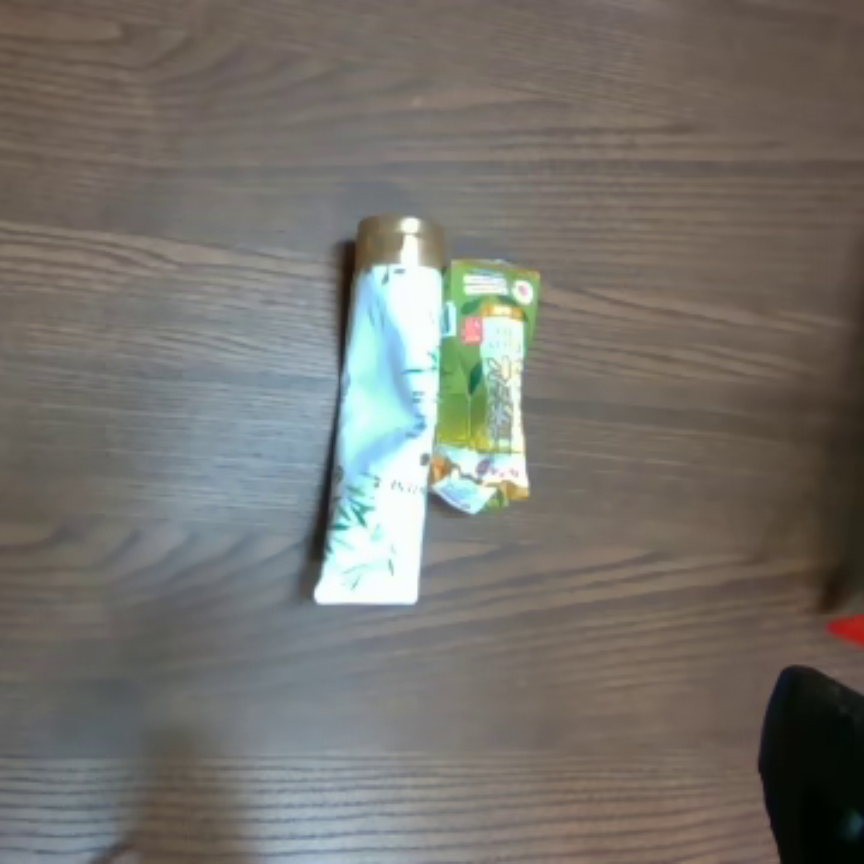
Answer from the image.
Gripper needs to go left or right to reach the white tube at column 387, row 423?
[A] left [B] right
[B]
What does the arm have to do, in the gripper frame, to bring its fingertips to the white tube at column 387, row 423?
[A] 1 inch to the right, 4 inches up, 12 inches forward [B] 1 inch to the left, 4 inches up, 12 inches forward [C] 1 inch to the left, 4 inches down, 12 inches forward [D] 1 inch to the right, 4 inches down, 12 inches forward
[D]
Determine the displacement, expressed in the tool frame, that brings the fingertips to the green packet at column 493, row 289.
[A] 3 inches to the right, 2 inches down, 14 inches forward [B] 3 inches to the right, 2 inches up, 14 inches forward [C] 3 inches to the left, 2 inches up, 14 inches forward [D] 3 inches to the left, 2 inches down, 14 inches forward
[A]
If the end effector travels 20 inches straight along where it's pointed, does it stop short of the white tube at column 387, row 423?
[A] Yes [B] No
[B]
